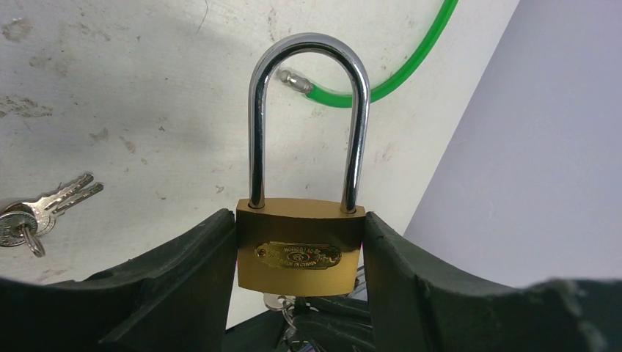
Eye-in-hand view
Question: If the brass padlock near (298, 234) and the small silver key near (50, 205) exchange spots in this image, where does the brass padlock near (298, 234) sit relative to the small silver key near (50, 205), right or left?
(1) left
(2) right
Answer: (1) left

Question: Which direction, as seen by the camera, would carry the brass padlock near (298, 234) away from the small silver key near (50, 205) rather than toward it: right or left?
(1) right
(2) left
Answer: (1) right

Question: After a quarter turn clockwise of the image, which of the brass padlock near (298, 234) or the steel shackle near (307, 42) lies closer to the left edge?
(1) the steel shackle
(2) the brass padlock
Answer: (2) the brass padlock

